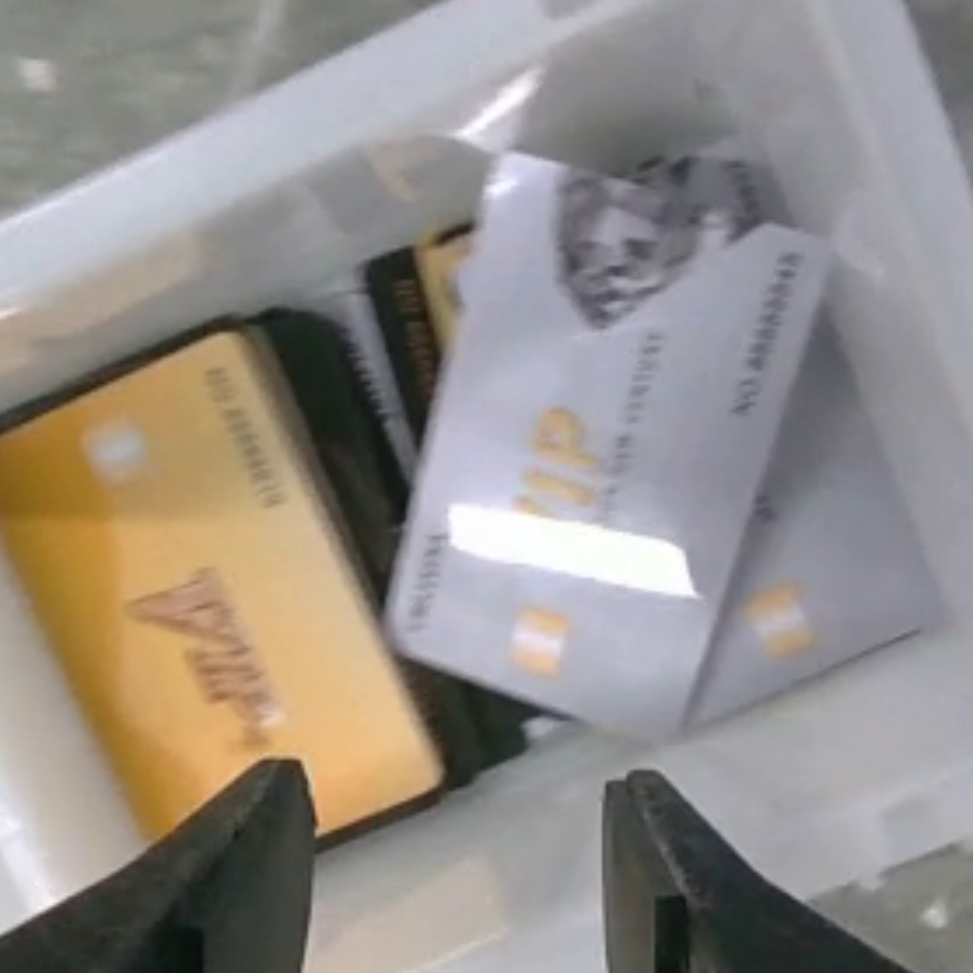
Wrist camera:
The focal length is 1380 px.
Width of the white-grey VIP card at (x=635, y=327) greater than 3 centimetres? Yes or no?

yes

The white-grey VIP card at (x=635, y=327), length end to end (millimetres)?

That's around 90 millimetres.

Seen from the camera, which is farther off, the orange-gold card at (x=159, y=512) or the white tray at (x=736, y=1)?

The farther one is the orange-gold card.

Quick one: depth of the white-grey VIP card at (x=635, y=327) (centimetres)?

Around 22.1 centimetres.

